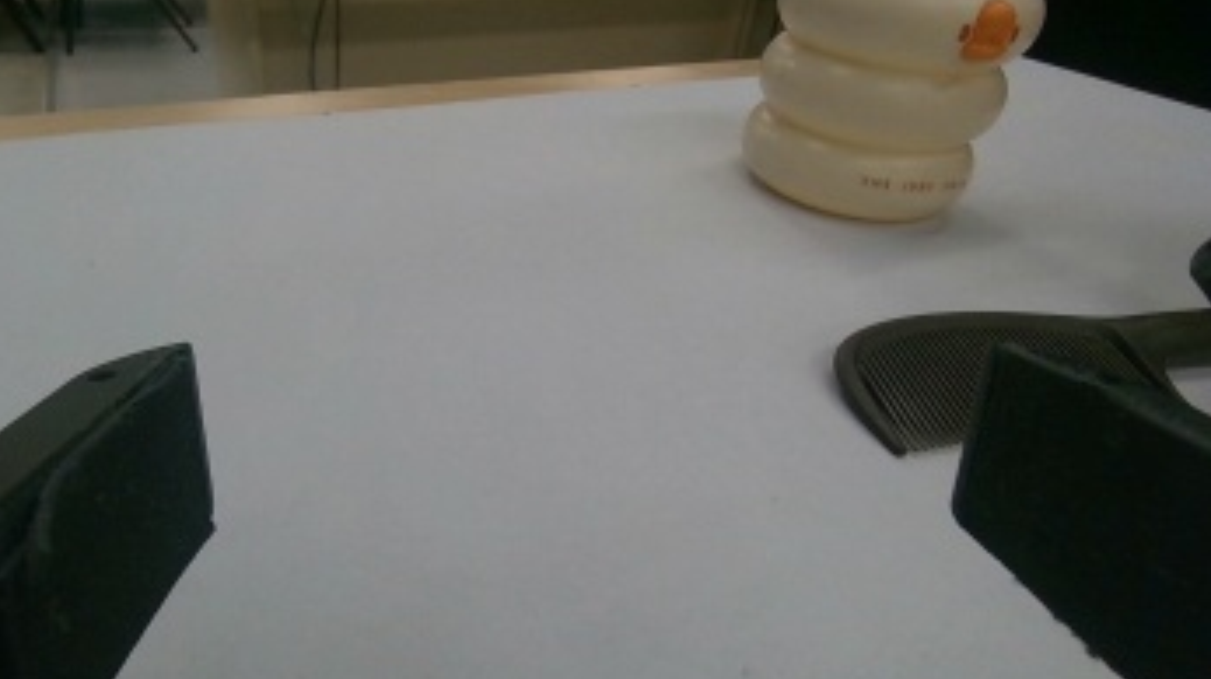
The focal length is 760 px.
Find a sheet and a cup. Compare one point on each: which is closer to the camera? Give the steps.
Sheet: pixel (582, 516), depth: about 18.5 cm
Cup: pixel (890, 85), depth: about 30.3 cm
Compare the depths: 18.5 < 30.3
Answer: sheet
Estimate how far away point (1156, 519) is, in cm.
7.1
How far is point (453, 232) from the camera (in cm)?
30.4
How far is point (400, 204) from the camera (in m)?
0.323
